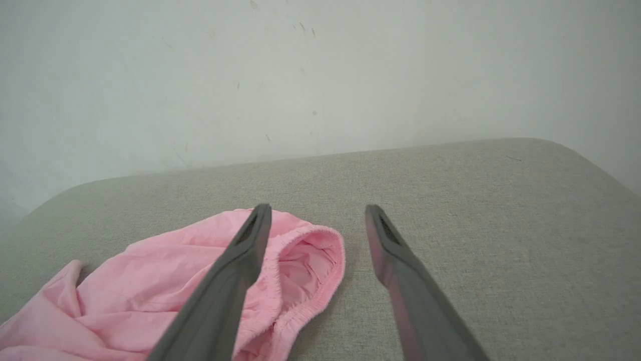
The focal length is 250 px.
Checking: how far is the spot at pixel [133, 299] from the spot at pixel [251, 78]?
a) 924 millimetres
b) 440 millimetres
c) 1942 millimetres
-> b) 440 millimetres
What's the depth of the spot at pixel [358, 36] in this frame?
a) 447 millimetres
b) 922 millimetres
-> a) 447 millimetres
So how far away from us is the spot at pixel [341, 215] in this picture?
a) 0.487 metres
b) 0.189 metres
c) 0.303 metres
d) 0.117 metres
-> c) 0.303 metres
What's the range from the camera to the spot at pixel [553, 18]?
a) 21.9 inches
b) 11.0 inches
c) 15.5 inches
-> c) 15.5 inches
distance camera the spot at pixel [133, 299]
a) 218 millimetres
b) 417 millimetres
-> a) 218 millimetres
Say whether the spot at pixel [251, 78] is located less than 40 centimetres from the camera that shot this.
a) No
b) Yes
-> a) No
